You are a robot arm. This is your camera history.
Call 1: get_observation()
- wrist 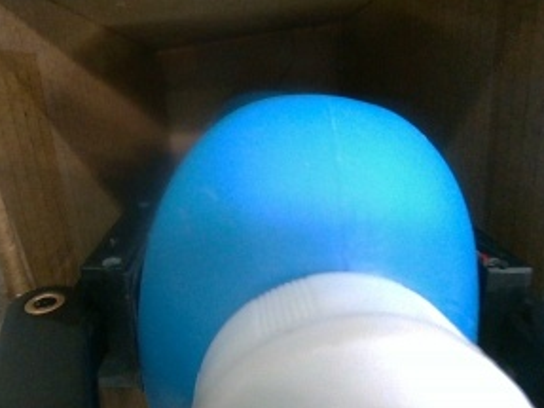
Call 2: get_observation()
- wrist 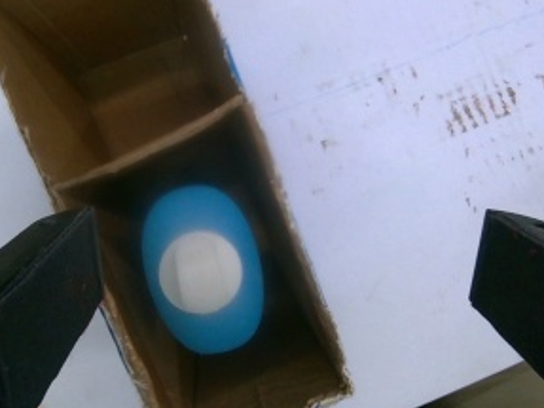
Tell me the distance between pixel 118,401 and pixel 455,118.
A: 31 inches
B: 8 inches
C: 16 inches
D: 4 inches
C
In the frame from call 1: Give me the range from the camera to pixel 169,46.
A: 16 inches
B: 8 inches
B
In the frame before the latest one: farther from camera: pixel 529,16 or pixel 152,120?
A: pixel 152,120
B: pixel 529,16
A
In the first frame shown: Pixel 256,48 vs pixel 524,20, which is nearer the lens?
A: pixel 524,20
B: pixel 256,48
A
